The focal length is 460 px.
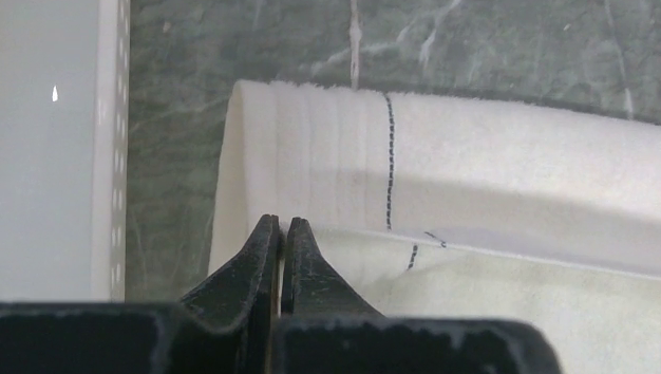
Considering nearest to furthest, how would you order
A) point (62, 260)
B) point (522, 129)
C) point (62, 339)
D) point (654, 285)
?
point (62, 339), point (62, 260), point (522, 129), point (654, 285)

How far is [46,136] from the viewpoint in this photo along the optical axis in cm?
19.4

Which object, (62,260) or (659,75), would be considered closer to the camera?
(62,260)

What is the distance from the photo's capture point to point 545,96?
275 mm

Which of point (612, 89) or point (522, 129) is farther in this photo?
point (612, 89)

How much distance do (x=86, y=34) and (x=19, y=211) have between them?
0.085 meters

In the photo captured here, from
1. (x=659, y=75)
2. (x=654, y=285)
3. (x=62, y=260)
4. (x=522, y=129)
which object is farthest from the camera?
(x=659, y=75)

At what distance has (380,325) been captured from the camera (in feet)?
0.112

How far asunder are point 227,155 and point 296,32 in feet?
0.245

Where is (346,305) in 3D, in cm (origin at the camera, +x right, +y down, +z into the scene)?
(0.3, 2.1, 8.1)

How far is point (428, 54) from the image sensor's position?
0.833ft

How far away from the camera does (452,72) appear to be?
25.8 centimetres

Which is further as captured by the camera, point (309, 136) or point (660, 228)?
point (660, 228)

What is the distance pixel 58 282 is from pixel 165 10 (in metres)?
0.135

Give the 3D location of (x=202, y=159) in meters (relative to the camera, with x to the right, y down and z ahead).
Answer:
(-0.062, -0.013, 0.216)

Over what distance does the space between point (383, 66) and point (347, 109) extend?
40 mm

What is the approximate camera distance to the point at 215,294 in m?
0.085

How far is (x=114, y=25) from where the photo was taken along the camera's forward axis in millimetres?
202

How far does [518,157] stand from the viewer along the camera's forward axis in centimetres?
24.4

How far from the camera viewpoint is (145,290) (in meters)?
0.205

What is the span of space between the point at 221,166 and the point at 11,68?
0.333ft

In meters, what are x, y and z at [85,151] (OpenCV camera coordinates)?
(-0.110, -0.016, 0.198)

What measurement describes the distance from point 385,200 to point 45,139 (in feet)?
0.518
